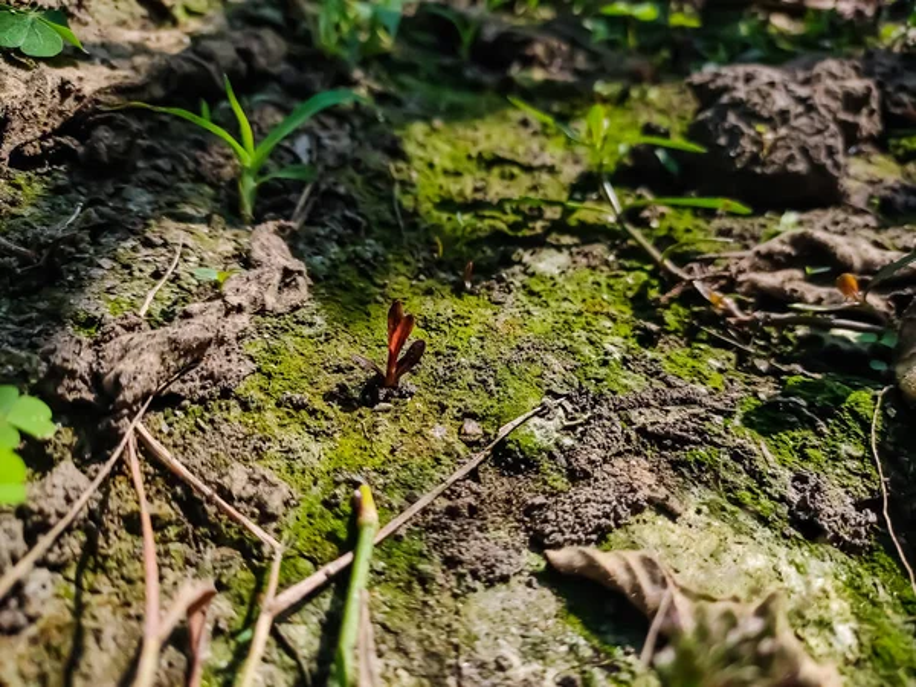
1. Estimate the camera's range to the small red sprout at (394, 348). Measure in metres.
About 0.300 m
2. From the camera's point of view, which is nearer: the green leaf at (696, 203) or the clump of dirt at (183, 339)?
The clump of dirt
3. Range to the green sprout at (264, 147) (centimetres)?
About 34.5 cm
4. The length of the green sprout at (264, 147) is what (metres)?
About 0.071 m
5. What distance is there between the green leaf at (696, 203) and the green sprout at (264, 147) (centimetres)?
About 13.8 cm
